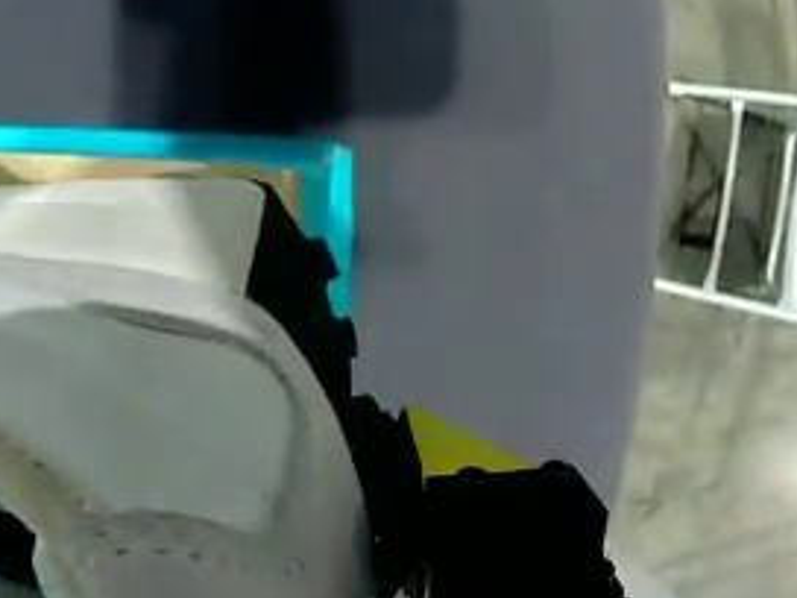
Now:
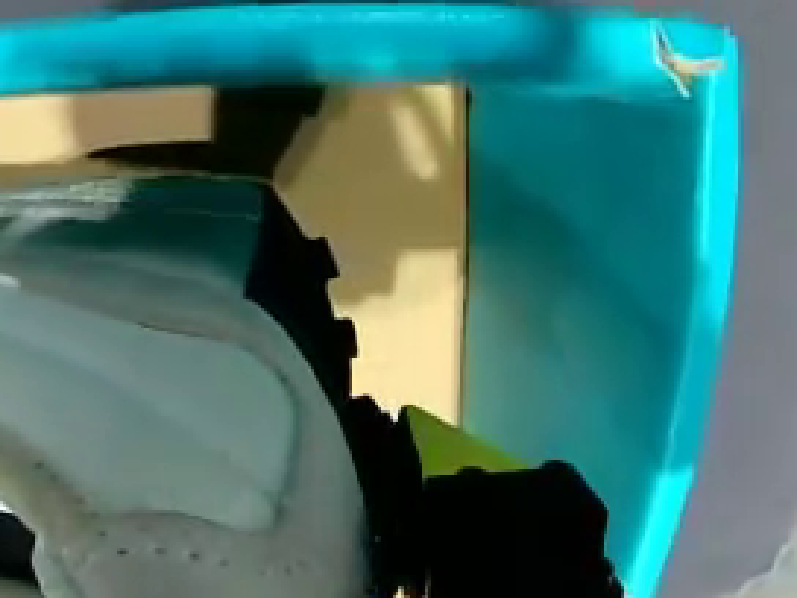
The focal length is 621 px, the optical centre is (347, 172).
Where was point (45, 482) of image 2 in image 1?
on the gripper
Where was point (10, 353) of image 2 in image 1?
on the gripper
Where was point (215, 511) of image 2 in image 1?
on the gripper
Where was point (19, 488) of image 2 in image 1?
on the gripper
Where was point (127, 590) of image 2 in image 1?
on the gripper
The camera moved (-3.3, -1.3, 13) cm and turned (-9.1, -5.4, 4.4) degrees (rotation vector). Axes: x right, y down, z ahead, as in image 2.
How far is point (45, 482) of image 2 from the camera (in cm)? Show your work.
Match in image 1: it moves with the camera, so can't triangulate
Depth by eye ≈ 5.3 cm
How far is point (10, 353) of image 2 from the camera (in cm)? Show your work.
Match in image 1: it moves with the camera, so can't triangulate
Depth by eye ≈ 6.6 cm
